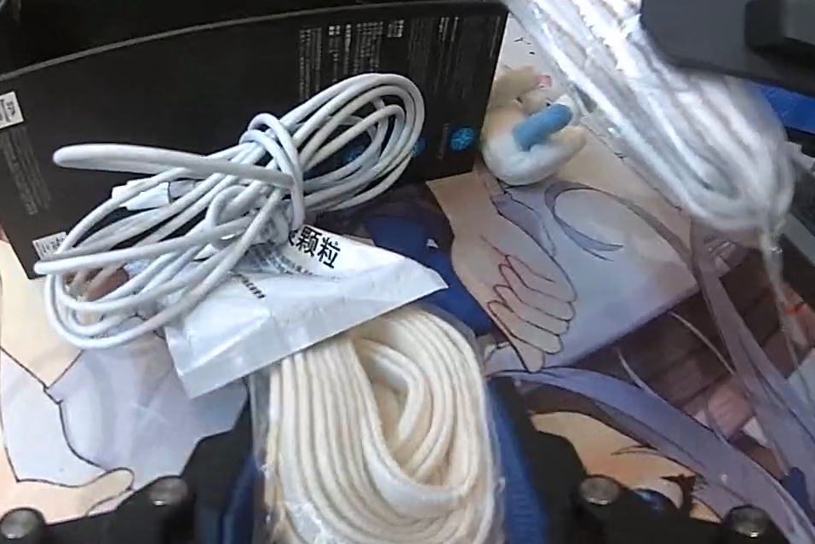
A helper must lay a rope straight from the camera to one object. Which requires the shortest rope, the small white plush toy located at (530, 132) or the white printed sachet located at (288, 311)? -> the white printed sachet
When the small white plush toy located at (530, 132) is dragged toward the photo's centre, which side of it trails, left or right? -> right
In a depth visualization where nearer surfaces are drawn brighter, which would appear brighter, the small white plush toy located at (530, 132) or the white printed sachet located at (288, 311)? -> the white printed sachet
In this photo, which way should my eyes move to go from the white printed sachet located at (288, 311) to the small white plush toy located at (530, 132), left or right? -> right
